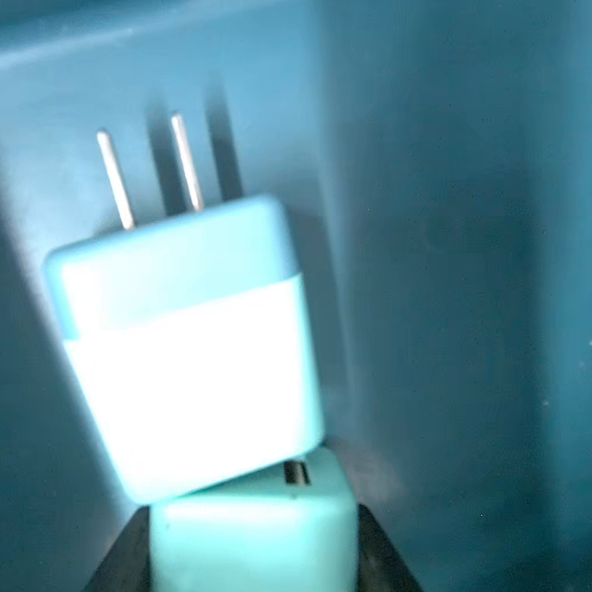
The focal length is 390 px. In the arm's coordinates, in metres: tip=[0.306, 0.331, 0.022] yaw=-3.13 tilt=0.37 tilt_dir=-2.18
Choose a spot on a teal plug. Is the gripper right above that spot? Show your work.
Teal plug: at (253, 566)
Going straight down, the gripper lands at: (252, 526)
Offset right in the image ≈ -0.005 m
Offset up in the image ≈ 0.010 m, ignoring height (the point only appears below the landing spot because of the viewpoint)
Image right, in the arm's axes = (cos(yaw), sin(yaw)) = (cos(-3.13), sin(-3.13)) = (-1.000, -0.012)
Image up, in the arm's axes = (-sin(yaw), cos(yaw)) = (0.012, -1.000)
Move = offset right × image right + offset up × image up = -0.005 × (-1.000, -0.012) + 0.010 × (0.012, -1.000) = (0.005, -0.010) m
Target = tip + move = (0.306, 0.331) + (0.005, -0.010) = (0.311, 0.321) m
Distance to move = √(0.005² + (-0.010)²) = 0.011 m
Lined up (within 0.02 m)? 0.011 < 0.02, so yes
